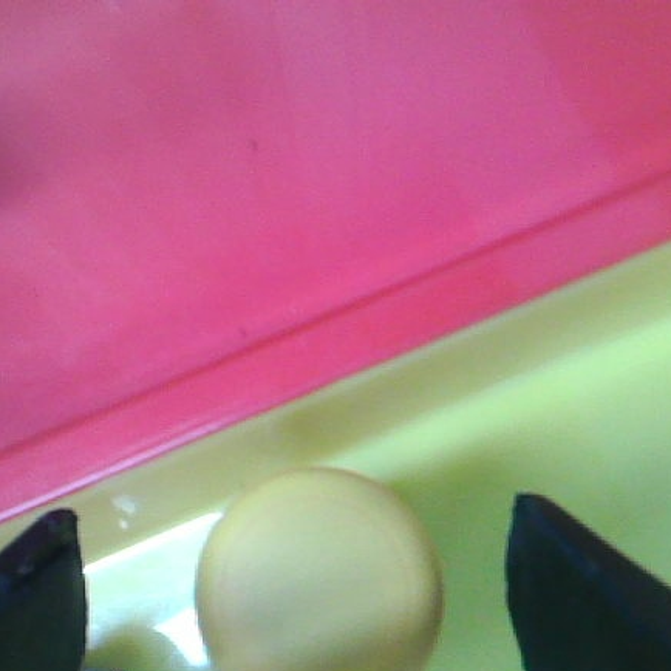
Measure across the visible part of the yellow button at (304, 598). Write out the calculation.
Actual size ≈ 3.9 cm
Opposite edges: (198, 616), (441, 576)
Apparent size = sqrt((441 - 198)^2 + (616 - 576)^2) = 246 px
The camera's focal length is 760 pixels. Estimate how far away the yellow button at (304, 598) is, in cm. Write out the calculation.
Distance from the camera = focal length * actual size / apparent size = 760 * 3.9 / 246 = 12.0 cm
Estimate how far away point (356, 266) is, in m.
0.208
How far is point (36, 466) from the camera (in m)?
0.172
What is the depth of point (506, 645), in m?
0.183
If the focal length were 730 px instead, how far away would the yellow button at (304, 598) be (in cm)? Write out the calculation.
Distance from the camera = focal length * actual size / apparent size = 730 * 3.9 / 246 = 11.6 cm
